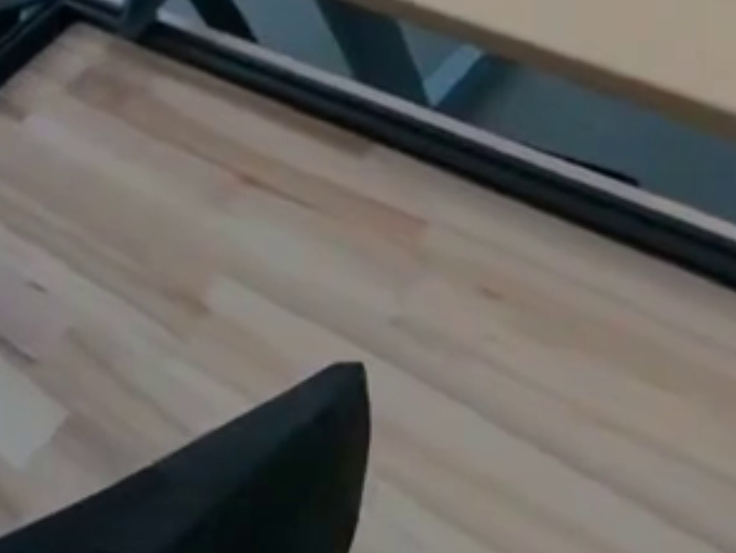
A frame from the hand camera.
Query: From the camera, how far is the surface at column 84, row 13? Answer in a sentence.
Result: From where the picture was taken, the surface at column 84, row 13 is about 76.6 cm away.
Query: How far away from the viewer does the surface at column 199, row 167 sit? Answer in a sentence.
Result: The surface at column 199, row 167 appears at a camera distance of 62.3 cm.
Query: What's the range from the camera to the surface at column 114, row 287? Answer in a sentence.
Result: Looking through the camera, the surface at column 114, row 287 is about 58.7 cm away.
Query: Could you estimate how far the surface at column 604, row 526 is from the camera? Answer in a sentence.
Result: Relative to the camera, the surface at column 604, row 526 sits at a depth of 38.9 cm.
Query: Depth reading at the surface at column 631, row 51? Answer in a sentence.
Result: Seen from the camera, the surface at column 631, row 51 lies at a depth of 49.5 cm.
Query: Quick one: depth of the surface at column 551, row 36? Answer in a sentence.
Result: Looking through the camera, the surface at column 551, row 36 is about 52.6 cm away.
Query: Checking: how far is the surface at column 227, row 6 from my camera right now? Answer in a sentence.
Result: The depth of the surface at column 227, row 6 is 74.7 cm.
